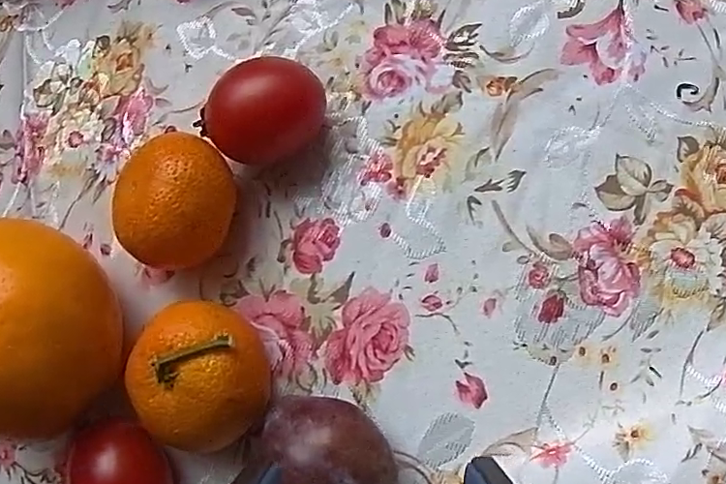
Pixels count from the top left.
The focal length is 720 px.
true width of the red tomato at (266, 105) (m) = 0.034
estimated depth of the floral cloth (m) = 0.202
